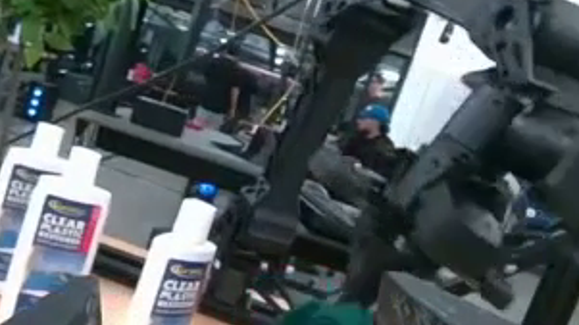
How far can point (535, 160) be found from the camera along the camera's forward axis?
422mm

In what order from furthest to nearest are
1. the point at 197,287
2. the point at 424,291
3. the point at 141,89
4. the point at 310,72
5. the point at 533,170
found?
the point at 141,89, the point at 310,72, the point at 197,287, the point at 533,170, the point at 424,291

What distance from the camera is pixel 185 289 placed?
1.522ft

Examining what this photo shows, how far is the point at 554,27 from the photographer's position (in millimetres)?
457

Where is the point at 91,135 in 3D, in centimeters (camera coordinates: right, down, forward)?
(-39.8, -5.5, 121.1)

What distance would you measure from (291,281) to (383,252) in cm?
40.2

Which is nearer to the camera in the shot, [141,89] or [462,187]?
[462,187]

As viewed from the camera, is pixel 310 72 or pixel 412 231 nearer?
pixel 412 231

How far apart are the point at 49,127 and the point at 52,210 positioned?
0.115m

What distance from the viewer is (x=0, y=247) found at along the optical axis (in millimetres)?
574

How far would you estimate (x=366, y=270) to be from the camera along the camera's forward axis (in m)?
0.489

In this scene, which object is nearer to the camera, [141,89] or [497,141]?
[497,141]

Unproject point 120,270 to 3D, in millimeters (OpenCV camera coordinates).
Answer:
(-212, 135, 754)

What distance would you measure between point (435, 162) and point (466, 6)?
0.423 feet

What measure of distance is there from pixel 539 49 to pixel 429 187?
11.6 centimetres

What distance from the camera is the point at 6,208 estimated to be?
57.0 centimetres

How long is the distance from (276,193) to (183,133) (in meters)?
0.600

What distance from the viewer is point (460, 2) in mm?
524

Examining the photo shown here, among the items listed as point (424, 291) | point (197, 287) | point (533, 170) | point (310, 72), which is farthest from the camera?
point (310, 72)

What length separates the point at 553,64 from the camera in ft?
1.520

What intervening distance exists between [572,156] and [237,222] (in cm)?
42.8

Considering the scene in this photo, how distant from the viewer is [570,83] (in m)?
0.464

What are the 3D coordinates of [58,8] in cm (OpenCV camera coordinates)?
(-23.3, -15.6, 60.6)
